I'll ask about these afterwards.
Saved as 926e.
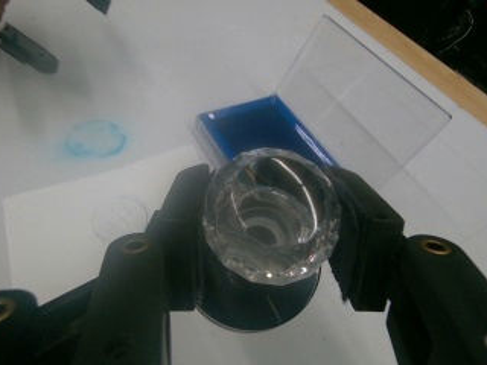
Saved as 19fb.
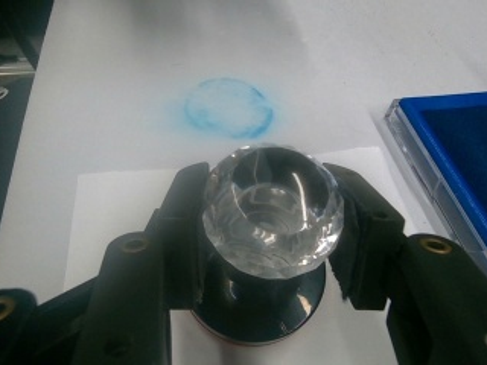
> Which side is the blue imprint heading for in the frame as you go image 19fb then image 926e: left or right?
left
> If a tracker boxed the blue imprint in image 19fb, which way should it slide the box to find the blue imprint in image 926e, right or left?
left
